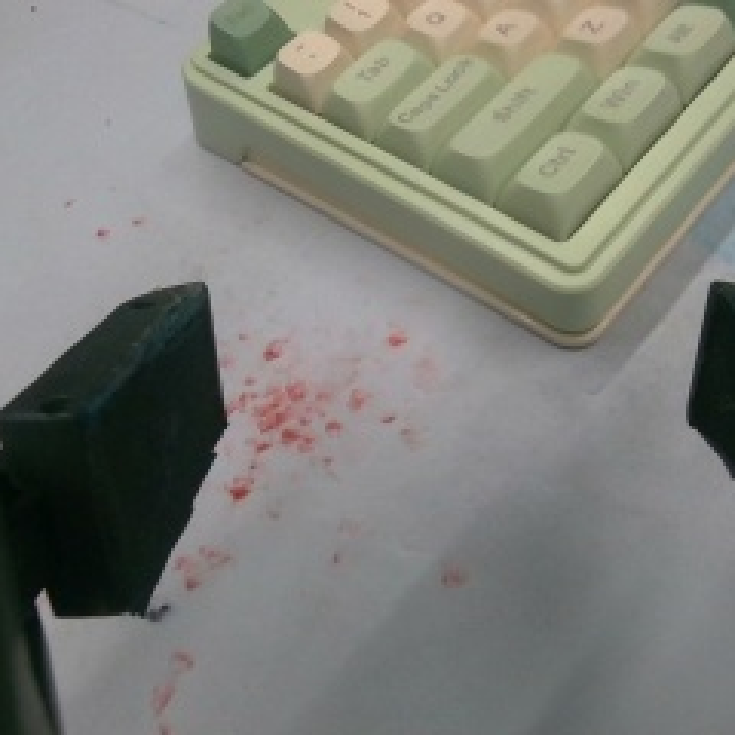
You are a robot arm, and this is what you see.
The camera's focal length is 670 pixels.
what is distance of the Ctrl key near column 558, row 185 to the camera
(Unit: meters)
It's about 0.135 meters away.

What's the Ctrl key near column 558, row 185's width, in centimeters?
Close to 2.2 centimeters.

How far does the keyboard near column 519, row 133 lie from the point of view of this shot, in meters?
0.144 meters from the camera.

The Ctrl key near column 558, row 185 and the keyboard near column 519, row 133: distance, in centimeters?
My estimate is 1.8 centimeters.

